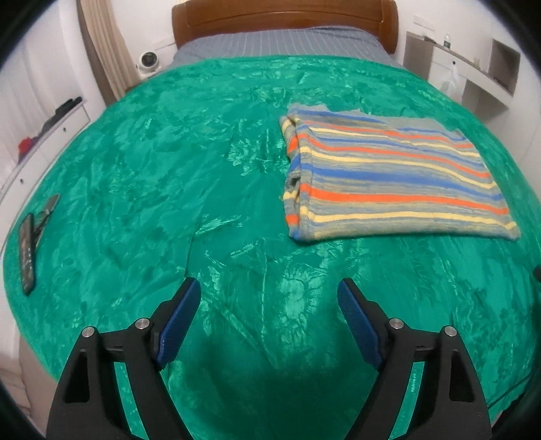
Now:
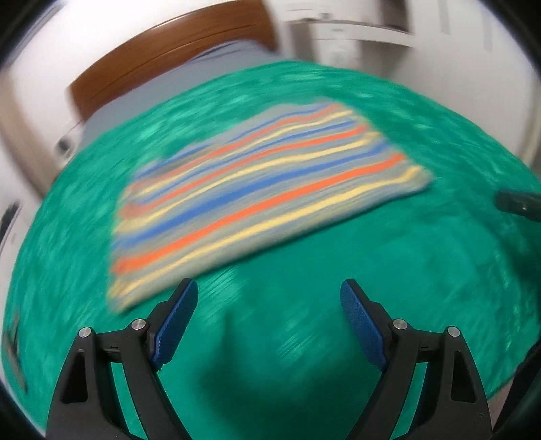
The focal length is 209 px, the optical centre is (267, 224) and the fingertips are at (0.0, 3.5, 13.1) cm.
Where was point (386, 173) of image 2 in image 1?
[502, 219]
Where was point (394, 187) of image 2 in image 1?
[503, 229]
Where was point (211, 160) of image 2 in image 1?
[387, 138]
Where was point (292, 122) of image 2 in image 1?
[445, 142]
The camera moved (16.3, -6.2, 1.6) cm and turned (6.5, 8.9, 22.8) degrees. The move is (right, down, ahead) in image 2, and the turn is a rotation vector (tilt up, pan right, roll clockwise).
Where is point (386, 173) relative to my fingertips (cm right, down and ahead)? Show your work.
Same point in image 1: (502, 219)
Lens distortion: too large to triangulate
Depth ~ 19.6 cm
Right of the camera ~ 12.9 cm
Down from the camera ~ -5.6 cm
Offset = (right, down, depth) - fingertips = (12.9, -5.6, 19.6) - (0.0, 3.5, 13.1) = (12.9, -9.1, 6.5) cm
Between the fingers? no
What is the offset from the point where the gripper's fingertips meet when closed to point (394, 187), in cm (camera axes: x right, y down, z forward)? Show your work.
Same point in image 1: (503, 229)
Lens distortion: too large to triangulate
Depth ~ 17.9 cm
Right of the camera ~ 12.6 cm
Down from the camera ~ -3.7 cm
Offset = (right, down, depth) - fingertips = (12.6, -3.7, 17.9) - (0.0, 3.5, 13.1) = (12.6, -7.2, 4.8) cm
Between the fingers? no
